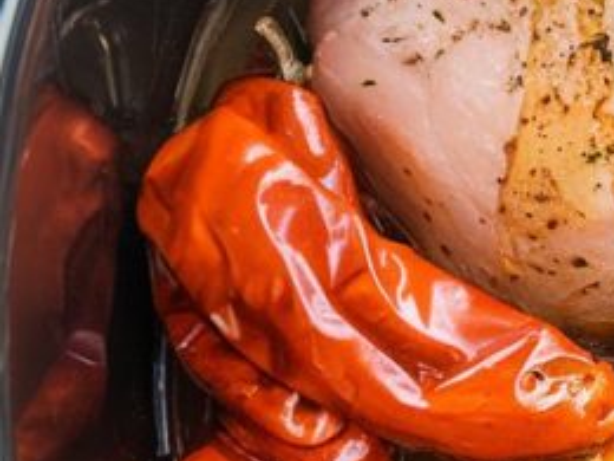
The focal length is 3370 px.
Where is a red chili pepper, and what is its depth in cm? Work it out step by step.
Pixel: (355, 294)
Endpoints: (164, 150), (579, 450)
Apparent size = √((579 − 164)² + (450 − 150)²) = 512 px
Actual size ≈ 9.5 cm
Distance from the camera = focal length × actual size ÷ apparent size = 3370 × 9.5 ÷ 512 = 62.5 cm
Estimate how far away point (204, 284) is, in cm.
62.5
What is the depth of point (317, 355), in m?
0.62
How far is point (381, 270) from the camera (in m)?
0.62
